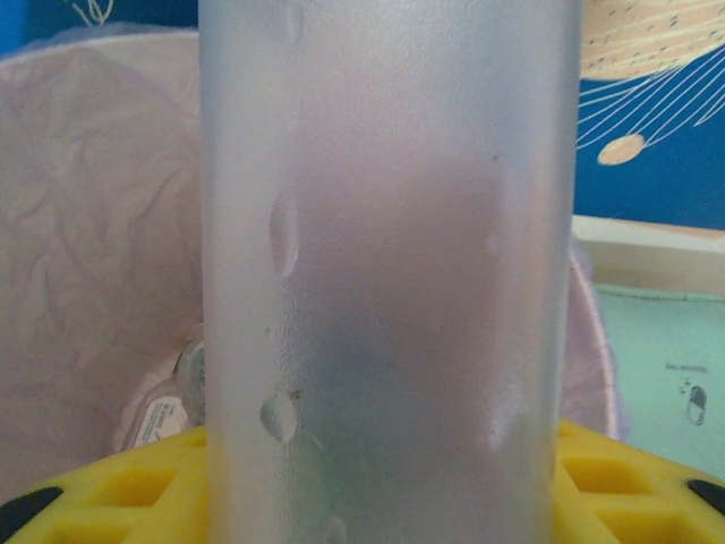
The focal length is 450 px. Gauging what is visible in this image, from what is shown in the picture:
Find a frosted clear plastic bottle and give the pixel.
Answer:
(385,282)

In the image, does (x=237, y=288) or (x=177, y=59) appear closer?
(x=237, y=288)

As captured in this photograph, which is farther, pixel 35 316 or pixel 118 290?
pixel 118 290

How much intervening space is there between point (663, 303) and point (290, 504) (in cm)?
52.8

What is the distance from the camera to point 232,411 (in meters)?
0.060

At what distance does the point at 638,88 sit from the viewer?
32.2cm

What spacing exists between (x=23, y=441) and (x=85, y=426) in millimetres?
60

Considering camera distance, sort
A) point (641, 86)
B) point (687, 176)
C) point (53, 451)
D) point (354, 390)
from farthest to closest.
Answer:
point (687, 176) → point (641, 86) → point (53, 451) → point (354, 390)

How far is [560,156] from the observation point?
0.201 feet

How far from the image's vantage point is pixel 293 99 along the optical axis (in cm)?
5.9

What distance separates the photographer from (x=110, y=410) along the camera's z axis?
33.0 cm

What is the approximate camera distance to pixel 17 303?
21.7 centimetres

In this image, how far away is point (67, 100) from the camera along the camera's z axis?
0.608 ft

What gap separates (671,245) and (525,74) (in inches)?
22.24

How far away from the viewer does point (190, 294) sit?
0.342 m

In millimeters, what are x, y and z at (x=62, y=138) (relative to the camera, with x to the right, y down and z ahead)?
(-133, -59, 195)

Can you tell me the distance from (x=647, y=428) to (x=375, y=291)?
1.442 feet

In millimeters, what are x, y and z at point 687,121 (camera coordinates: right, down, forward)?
(259, -120, 353)
